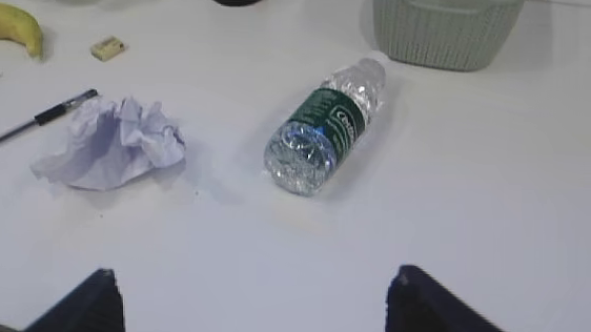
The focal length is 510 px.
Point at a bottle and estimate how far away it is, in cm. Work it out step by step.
Pixel: (307, 150)
Endpoints: (308, 99), (354, 141)
Size in pixels = √((354 − 308)² + (141 − 99)²) = 62 px
Actual size ≈ 5.5 cm
Distance from the camera = focal length × actual size / size in pixels = 510 × 5.5 / 62 = 45.2 cm
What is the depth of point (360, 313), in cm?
37.7
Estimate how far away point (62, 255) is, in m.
0.425
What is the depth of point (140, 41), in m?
0.628
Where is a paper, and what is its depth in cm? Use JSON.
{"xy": [147, 140], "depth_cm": 39.8}
